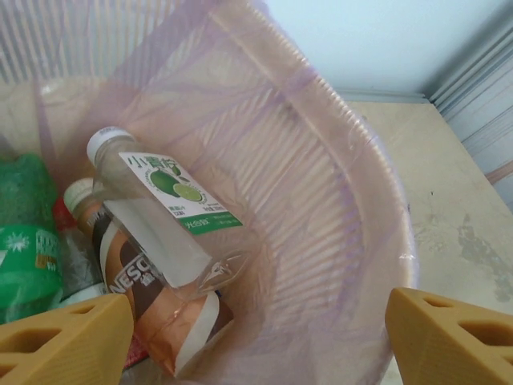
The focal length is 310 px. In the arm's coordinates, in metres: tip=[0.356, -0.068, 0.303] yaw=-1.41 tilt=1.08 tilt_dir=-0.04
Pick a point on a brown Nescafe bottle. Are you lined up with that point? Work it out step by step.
Brown Nescafe bottle: pixel (175, 329)
Going straight down, the gripper lands at: (191, 345)
Error right in the image ≈ -0.011 m
Error up in the image ≈ 0.008 m
Image right, in the arm's axes = (cos(yaw), sin(yaw)) = (cos(-1.41), sin(-1.41)) = (0.160, -0.987)
Image up, in the arm's axes = (-sin(yaw), cos(yaw)) = (0.987, 0.160)
Move = error right × image right + error up × image up = -0.011 × (0.160, -0.987) + 0.008 × (0.987, 0.160) = (0.006, 0.012) m
New position = tip + move = (0.356, -0.068) + (0.006, 0.012) = (0.362, -0.056) m
Length of the move = √(0.006² + 0.012²) = 0.013 m
Lined up (within 0.02 m)? 0.013 < 0.02, so yes
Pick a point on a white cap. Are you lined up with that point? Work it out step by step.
White cap: pixel (113, 131)
Going straight down, the gripper lands at: (191, 345)
Error right in the image ≈ -0.075 m
Error up in the image ≈ 0.142 m
Image right, in the arm's axes = (cos(yaw), sin(yaw)) = (cos(-1.41), sin(-1.41)) = (0.160, -0.987)
Image up, in the arm's axes = (-sin(yaw), cos(yaw)) = (0.987, 0.160)
Move = error right × image right + error up × image up = -0.075 × (0.160, -0.987) + 0.142 × (0.987, 0.160) = (0.128, 0.097) m
New position = tip + move = (0.356, -0.068) + (0.128, 0.097) = (0.484, 0.029) m
Length of the move = √(0.128² + 0.097²) = 0.161 m
Lined up (within 0.02 m)? 0.161 ≥ 0.02, so no
